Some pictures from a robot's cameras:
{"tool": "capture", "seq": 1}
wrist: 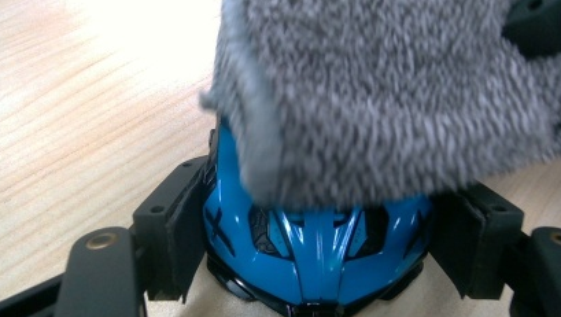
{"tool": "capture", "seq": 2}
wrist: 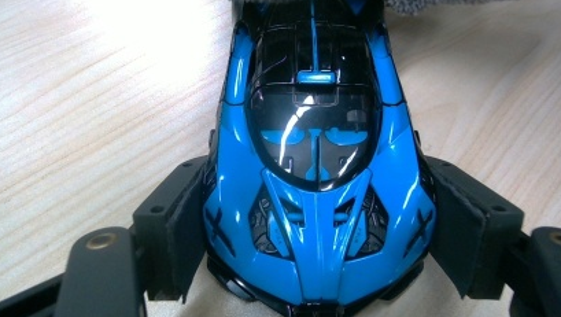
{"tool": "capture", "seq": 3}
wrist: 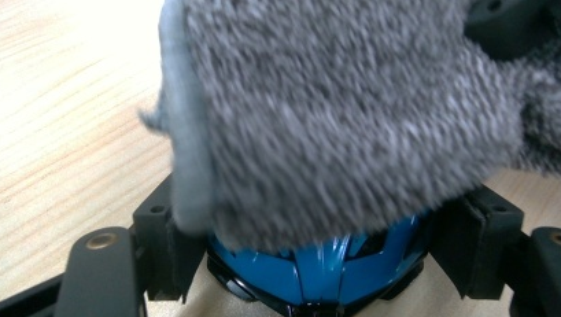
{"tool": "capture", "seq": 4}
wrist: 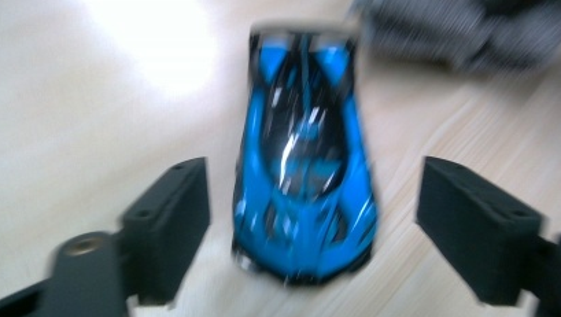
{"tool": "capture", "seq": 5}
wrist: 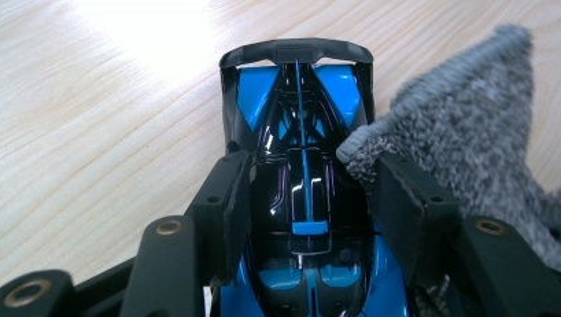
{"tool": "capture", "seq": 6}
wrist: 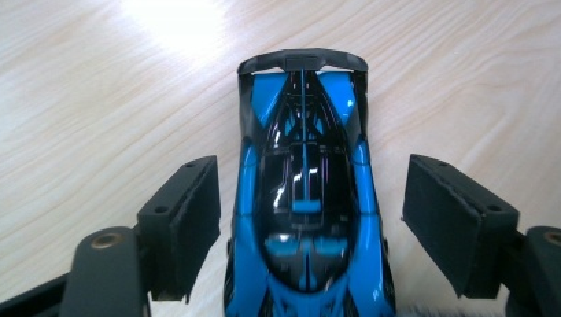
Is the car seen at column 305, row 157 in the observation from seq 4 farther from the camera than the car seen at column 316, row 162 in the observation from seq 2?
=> yes
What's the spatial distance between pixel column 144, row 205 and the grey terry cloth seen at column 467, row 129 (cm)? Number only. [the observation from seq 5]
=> 13.1
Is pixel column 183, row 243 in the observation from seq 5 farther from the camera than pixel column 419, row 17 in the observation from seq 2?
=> no
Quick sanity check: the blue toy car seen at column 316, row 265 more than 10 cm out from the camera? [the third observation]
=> no
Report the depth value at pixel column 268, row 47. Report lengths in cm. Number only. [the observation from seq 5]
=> 12.4
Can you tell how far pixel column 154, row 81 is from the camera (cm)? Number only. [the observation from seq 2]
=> 13.8
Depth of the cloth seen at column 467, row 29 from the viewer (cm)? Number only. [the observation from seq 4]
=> 19.0
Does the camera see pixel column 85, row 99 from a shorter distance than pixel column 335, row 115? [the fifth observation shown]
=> no
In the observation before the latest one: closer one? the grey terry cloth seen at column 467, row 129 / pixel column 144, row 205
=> grey terry cloth seen at column 467, row 129
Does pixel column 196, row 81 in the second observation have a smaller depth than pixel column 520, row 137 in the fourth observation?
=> yes
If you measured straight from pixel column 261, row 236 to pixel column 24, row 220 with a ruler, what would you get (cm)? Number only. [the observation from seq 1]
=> 9.2
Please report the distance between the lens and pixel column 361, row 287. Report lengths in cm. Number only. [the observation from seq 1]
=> 6.9
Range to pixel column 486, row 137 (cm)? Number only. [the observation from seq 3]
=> 6.1
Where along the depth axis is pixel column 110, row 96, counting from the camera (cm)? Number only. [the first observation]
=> 13.4
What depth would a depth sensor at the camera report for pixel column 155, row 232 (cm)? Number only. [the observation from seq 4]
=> 6.1
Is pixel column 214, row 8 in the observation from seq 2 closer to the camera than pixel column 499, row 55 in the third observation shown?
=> no
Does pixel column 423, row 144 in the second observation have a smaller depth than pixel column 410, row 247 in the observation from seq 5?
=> no
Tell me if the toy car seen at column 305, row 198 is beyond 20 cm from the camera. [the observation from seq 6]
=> no
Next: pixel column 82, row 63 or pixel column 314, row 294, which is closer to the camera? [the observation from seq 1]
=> pixel column 314, row 294
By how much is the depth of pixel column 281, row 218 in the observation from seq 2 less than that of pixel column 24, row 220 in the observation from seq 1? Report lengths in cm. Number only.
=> 3.2
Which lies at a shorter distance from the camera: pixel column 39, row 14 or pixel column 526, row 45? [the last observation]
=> pixel column 526, row 45
